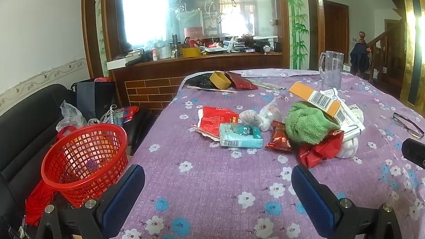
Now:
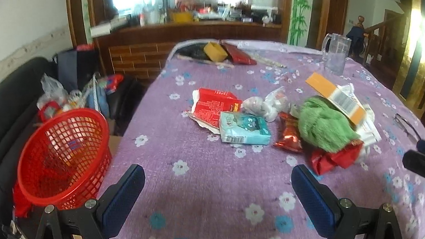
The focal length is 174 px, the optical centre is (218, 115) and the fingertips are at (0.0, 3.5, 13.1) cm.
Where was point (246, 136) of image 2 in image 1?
[241, 140]
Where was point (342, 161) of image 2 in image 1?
[326, 152]
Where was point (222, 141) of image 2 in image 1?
[221, 145]
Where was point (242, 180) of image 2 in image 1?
[236, 174]
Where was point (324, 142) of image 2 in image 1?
[305, 135]
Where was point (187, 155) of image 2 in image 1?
[192, 158]
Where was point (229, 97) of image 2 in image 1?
[228, 112]
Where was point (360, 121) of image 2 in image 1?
[339, 113]
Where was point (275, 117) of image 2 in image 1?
[268, 126]
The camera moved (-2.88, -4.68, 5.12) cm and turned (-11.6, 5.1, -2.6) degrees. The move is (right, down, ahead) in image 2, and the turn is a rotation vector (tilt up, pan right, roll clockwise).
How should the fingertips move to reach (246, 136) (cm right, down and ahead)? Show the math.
In image 1: (241, 140)
Lens distortion: small
Without the rotation = (241, 140) rotated by (11.6, -5.1, 2.6) degrees = (225, 105)
Parallax in y = 105 − 136 = -31 px
Pixels from centre = 105 − 115 = -10 px
Depth = (focal length × move down − pixels from centre × move ahead) ÷ parallax = (174 × (-4.68) − (-10) × 5.12) ÷ (-31) = (-814.32 − (-51.2)) ÷ (-31) = -763.12 ÷ (-31) = 24.6 cm
Right of the camera = (x − centre x) × depth ÷ focal length = (246 − 218) × 24.6 ÷ 174 = 4.0 cm
Down from the camera = (y − centre y) × depth ÷ focal length = (136 − 115) × 24.6 ÷ 174 = 3.0 cm
From the fingertips = (right, down, depth) − fingertips = (4.0, 3.0, 24.6) − (0.0, 3.5, 13.1) = (4.0, -0.5, 11.5) cm
Would closing now pinch that exact spot? no
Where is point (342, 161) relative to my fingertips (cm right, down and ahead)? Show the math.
In image 1: (326, 152)
Lens distortion: too large to triangulate
Depth ≈ 18.6 cm
Right of the camera ≈ 16.8 cm
Down from the camera ≈ 6.3 cm
From the fingertips = (right, down, depth) − fingertips = (16.8, 6.3, 18.6) − (0.0, 3.5, 13.1) = (16.8, 2.8, 5.5) cm
Would closing now pinch that exact spot? no
